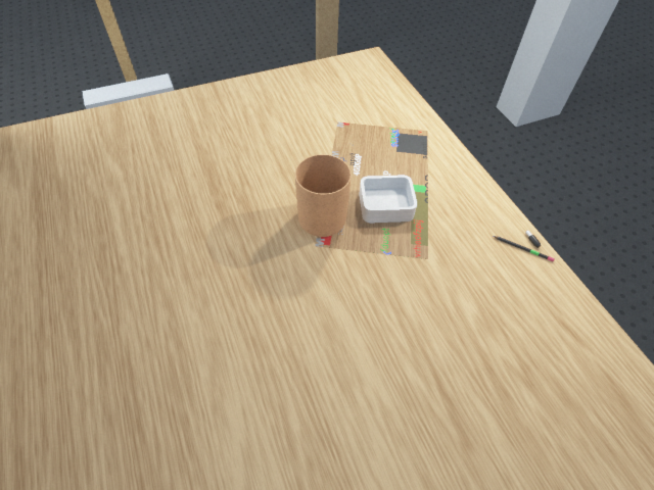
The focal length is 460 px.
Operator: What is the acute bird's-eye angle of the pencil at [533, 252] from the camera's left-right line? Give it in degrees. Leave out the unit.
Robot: 29
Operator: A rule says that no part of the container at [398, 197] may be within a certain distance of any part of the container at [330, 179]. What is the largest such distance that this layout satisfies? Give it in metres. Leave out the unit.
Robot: 0.03
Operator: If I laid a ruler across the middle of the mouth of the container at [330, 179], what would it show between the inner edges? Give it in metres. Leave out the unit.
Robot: 0.10
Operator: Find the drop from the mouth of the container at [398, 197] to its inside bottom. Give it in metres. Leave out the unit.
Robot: 0.03
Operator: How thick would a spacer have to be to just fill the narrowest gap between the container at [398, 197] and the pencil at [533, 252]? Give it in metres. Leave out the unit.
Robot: 0.16
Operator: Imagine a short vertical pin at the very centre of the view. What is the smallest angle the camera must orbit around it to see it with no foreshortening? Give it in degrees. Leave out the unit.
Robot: 54
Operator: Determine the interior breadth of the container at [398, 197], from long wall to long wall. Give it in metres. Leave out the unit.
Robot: 0.08
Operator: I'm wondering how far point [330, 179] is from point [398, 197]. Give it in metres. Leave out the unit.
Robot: 0.16
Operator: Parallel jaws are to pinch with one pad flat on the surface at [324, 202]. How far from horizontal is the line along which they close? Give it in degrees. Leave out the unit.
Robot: 0
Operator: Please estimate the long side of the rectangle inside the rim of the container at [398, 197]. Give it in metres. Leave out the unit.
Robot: 0.09
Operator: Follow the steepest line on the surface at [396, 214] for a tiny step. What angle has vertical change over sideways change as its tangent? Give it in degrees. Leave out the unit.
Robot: 89
